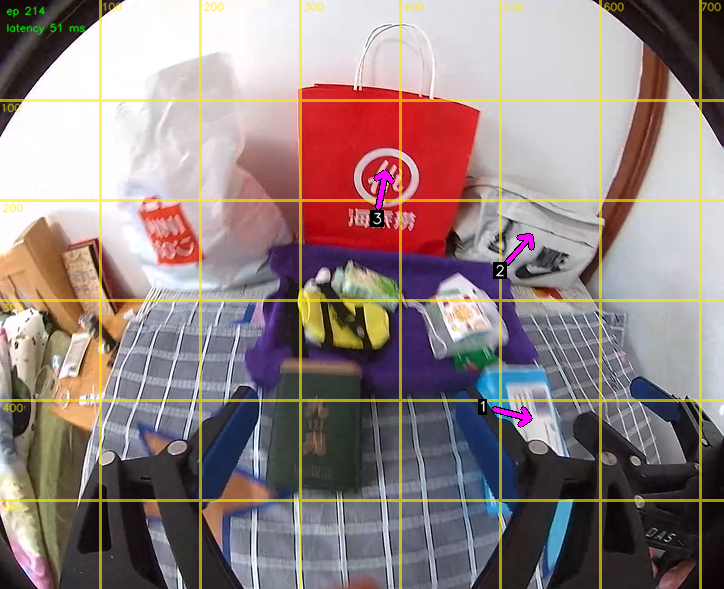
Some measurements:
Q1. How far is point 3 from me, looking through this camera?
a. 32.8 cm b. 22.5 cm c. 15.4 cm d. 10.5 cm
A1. a. 32.8 cm

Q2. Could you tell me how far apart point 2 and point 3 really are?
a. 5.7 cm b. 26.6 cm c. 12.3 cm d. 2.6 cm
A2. b. 26.6 cm

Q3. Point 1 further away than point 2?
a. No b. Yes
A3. a. No

